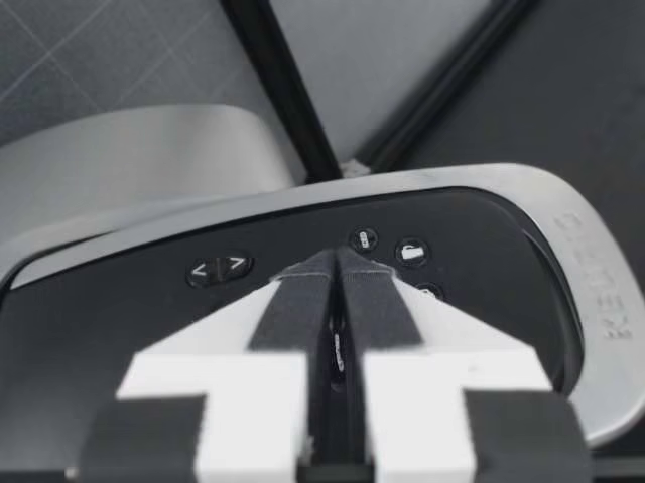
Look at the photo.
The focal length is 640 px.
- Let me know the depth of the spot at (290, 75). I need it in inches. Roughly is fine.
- 16 in
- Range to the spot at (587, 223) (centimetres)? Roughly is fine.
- 21 cm
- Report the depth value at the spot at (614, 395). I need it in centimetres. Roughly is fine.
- 18 cm
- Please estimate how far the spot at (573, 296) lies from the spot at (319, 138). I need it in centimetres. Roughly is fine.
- 29 cm
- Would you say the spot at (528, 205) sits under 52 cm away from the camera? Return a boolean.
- True
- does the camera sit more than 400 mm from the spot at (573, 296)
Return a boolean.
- False
